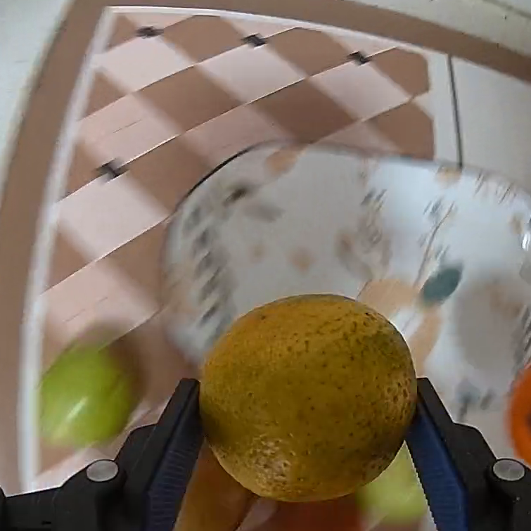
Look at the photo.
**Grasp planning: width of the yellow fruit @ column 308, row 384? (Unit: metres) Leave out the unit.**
0.056

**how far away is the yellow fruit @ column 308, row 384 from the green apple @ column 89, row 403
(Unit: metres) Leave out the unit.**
0.150

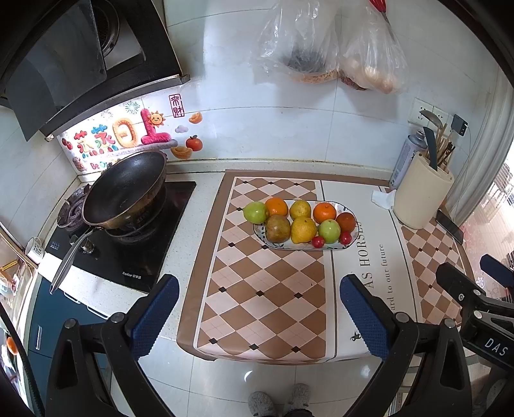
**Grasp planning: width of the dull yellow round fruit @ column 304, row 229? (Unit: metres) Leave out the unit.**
0.061

